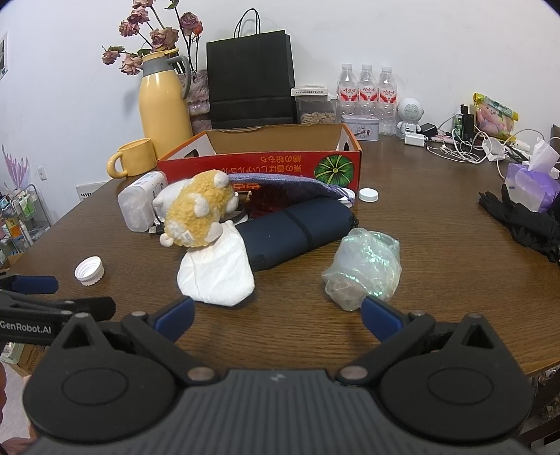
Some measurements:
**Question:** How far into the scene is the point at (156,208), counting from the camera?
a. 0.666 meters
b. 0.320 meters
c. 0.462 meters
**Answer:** b.

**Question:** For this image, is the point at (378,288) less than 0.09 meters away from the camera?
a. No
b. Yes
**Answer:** a.

